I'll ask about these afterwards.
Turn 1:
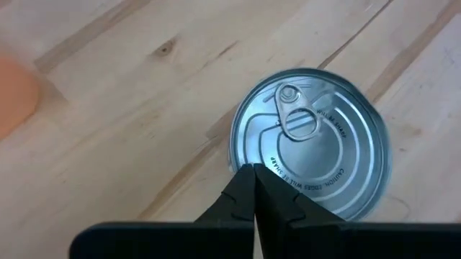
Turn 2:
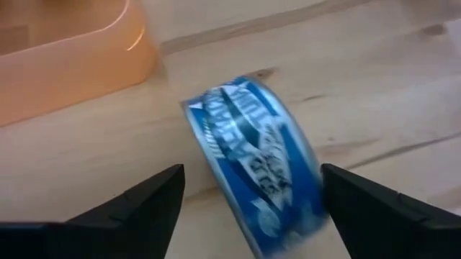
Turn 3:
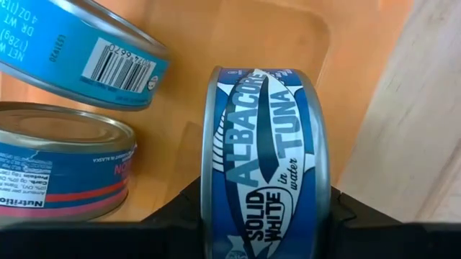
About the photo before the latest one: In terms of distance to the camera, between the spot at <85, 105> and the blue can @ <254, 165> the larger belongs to the spot at <85, 105>.
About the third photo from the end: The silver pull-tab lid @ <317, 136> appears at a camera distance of 14.5 centimetres.
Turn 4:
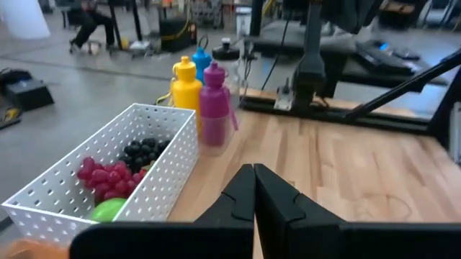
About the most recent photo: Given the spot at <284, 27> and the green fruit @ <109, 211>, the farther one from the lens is the spot at <284, 27>.
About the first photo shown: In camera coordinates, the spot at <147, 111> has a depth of 14.6 centimetres.
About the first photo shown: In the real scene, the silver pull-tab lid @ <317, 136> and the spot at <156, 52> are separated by 11.8 centimetres, point to point.
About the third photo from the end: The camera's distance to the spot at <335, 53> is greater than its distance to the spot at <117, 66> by 4.2 centimetres.
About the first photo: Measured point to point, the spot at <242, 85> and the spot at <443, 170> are 15.0 centimetres apart.
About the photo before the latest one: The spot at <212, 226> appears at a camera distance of 6.3 centimetres.
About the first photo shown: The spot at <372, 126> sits 14.6 centimetres from the camera.
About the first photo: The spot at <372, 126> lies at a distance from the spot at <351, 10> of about 9.6 centimetres.
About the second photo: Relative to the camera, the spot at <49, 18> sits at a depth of 18.2 centimetres.
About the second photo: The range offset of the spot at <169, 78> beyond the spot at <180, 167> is 7.1 centimetres.
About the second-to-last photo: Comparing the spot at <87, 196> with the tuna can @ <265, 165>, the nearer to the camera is the tuna can @ <265, 165>.
